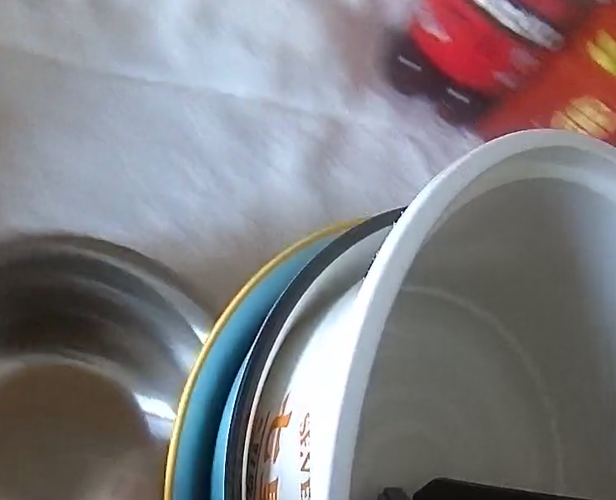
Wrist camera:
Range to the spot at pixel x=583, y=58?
~38.7 centimetres
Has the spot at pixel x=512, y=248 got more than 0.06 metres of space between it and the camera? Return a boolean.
True
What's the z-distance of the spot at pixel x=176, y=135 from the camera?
~35.6 centimetres
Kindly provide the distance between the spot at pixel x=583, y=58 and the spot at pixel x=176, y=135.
~27.6 centimetres
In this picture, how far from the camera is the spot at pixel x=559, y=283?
~15.2 centimetres
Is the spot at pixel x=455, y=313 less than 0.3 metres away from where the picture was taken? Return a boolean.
True
